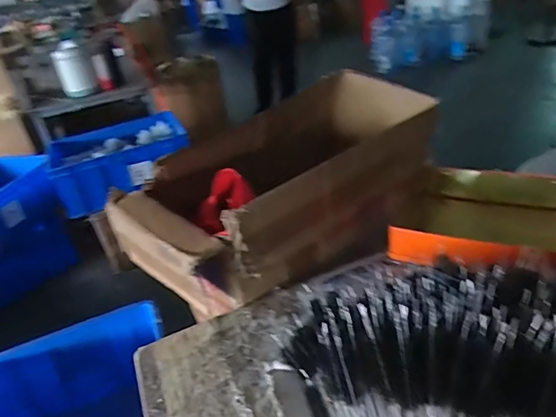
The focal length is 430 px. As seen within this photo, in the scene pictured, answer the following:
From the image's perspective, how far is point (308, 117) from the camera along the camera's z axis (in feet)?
2.917

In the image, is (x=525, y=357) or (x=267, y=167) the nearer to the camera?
(x=525, y=357)

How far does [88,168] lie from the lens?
180.8 centimetres

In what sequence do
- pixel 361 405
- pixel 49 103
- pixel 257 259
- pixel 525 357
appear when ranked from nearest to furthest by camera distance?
1. pixel 525 357
2. pixel 361 405
3. pixel 257 259
4. pixel 49 103

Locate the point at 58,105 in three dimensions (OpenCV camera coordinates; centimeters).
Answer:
(-103.6, -48.6, 202.6)

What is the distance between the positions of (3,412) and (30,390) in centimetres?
6.6

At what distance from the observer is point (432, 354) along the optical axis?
1.262 ft

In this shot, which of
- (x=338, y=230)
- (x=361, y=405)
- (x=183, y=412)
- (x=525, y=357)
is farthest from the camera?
(x=338, y=230)

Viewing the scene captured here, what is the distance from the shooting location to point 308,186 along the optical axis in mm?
613

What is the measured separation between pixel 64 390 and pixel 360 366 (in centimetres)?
85.6

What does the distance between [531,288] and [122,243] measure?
2.019 ft

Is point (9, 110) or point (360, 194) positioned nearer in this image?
point (360, 194)

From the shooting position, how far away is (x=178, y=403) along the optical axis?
0.545 metres

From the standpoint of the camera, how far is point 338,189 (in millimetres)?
663

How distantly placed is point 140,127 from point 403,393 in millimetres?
1879

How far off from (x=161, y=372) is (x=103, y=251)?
1.528 metres

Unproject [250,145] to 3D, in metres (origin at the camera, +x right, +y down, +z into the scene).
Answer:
(-0.053, -0.123, 0.835)

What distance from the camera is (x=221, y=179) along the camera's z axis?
67.1 centimetres

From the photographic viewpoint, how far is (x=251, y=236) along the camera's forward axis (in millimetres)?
618

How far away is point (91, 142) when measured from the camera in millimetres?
2054

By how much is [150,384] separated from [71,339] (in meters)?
0.549

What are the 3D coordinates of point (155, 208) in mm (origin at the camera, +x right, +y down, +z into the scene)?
(-198, 0, 691)

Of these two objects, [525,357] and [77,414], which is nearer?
[525,357]
